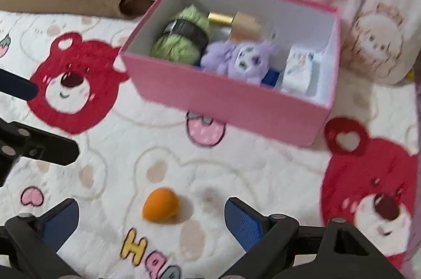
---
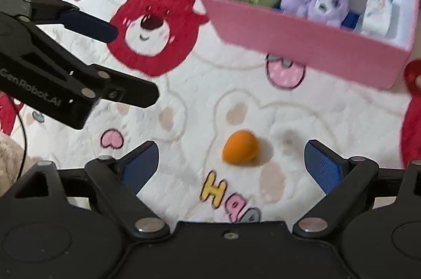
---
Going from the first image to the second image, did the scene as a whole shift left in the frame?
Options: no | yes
no

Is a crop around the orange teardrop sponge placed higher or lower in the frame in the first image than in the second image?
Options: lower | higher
lower

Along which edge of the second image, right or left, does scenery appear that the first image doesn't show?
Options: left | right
left

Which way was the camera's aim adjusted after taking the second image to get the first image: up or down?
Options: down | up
up

